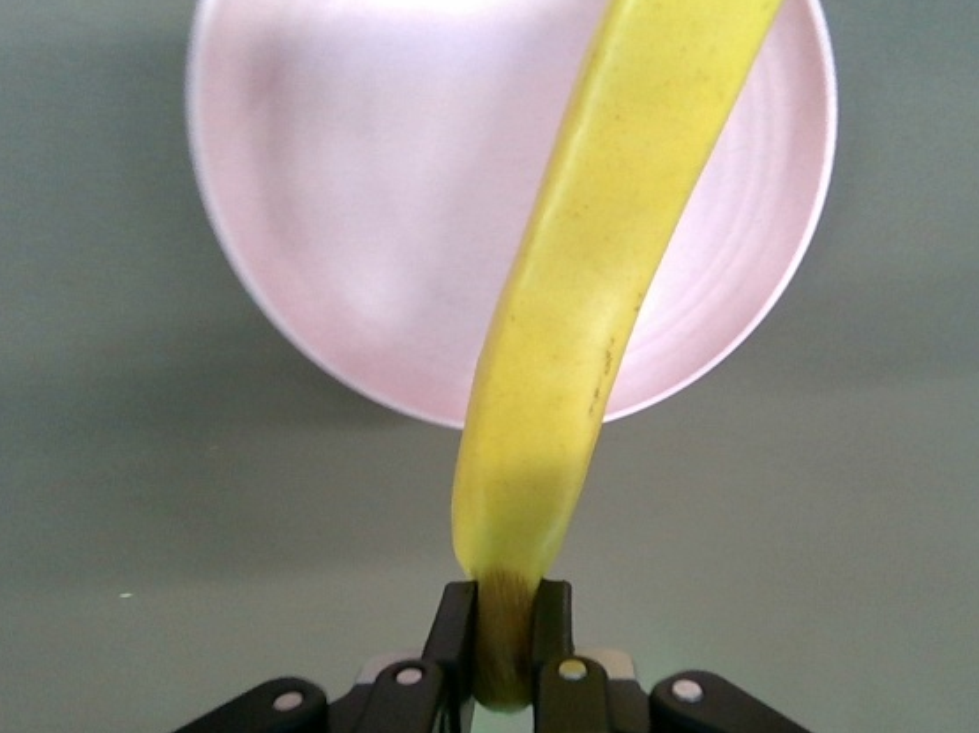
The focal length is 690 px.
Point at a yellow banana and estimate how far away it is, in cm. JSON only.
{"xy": [687, 20], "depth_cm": 12.9}
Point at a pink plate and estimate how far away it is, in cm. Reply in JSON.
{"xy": [378, 92], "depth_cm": 21.8}
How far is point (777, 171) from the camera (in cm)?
22.7
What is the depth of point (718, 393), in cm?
29.0
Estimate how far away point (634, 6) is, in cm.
12.9
